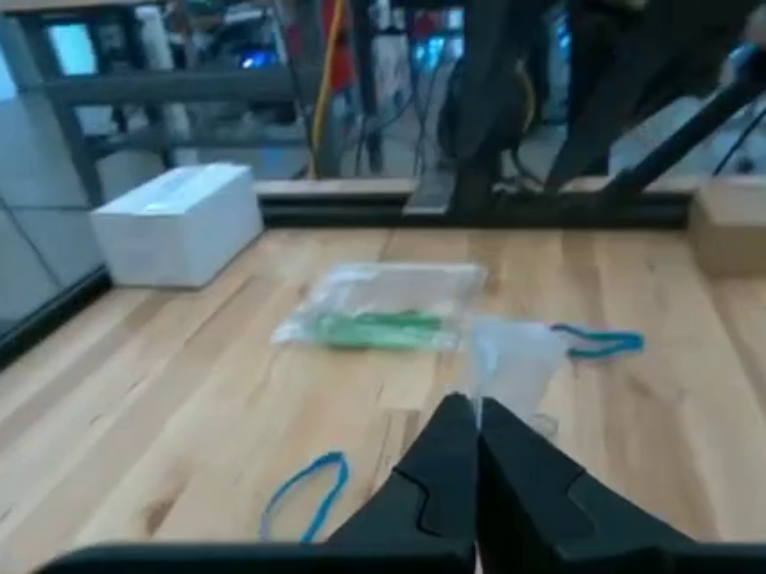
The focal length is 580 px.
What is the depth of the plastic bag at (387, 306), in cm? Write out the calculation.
True size ≈ 15.8 cm
Endpoints: (300, 306), (470, 306)
Size in the image = 470 - 300 = 170 px
Distance from the camera = focal length · true size / size in the image = 580 · 15.8 / 170 = 53.9 cm
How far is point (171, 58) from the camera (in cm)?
289.7
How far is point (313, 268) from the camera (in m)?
0.616
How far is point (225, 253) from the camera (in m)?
0.627
